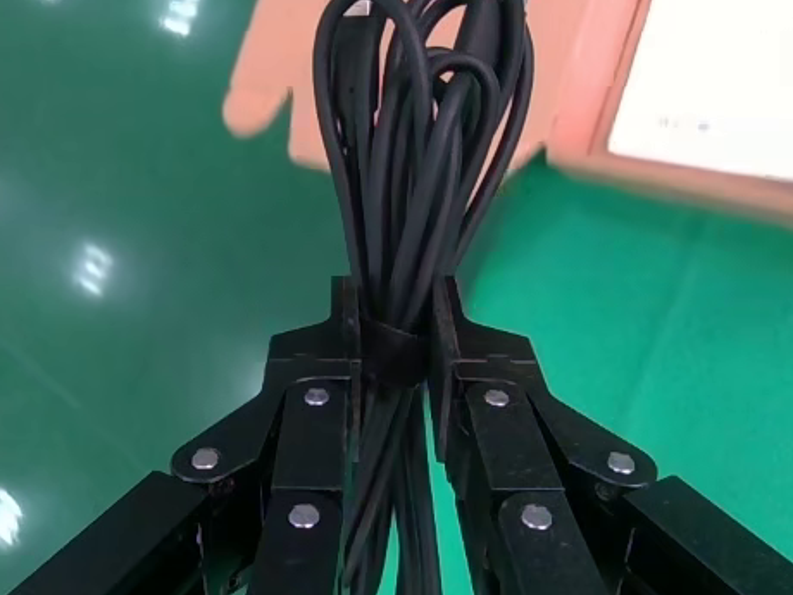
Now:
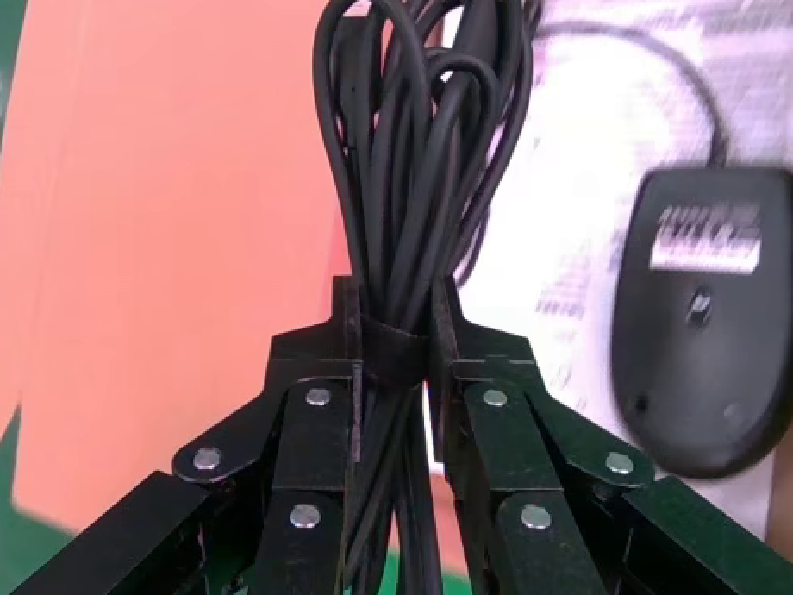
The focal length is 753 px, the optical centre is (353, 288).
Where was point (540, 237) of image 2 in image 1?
out of view
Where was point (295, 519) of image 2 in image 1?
on the gripper
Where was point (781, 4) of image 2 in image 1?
out of view
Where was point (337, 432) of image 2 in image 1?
on the gripper
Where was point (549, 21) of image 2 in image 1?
out of view
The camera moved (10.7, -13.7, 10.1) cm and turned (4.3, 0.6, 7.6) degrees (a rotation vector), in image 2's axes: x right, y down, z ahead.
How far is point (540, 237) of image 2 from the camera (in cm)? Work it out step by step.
Same point in image 1: out of view, so can't triangulate
Estimated depth ≈ 28.6 cm
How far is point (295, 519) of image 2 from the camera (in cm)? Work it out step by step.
Same point in image 1: it moves with the camera, so can't triangulate
Estimated depth ≈ 9.3 cm
